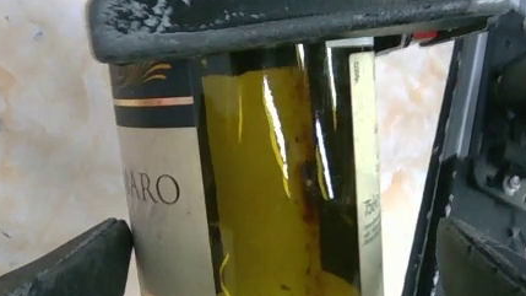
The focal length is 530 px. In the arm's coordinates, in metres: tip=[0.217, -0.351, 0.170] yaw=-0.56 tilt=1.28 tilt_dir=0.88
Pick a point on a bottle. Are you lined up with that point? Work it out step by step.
Bottle: pixel (249, 124)
Going straight down, the gripper lands at: (282, 233)
Error right in the picture ~ -0.023 m
Error up in the picture ~ 0.012 m
Picture right, in the arm's axes = (cos(yaw), sin(yaw)) = (cos(-0.56), sin(-0.56)) = (0.847, -0.531)
Picture up, in the arm's axes = (-sin(yaw), cos(yaw)) = (0.531, 0.847)
Move = error right * picture right + error up * picture up = -0.023 * (0.847, -0.531) + 0.012 * (0.531, 0.847) = (-0.013, 0.022) m
Goal = tip + move = (0.217, -0.351) + (-0.013, 0.022) = (0.204, -0.329) m
Distance to move = sqrt((-0.013)**2 + 0.022**2) = 0.026 m
Lined up (within 0.02 m)? 0.026 >= 0.02, so no
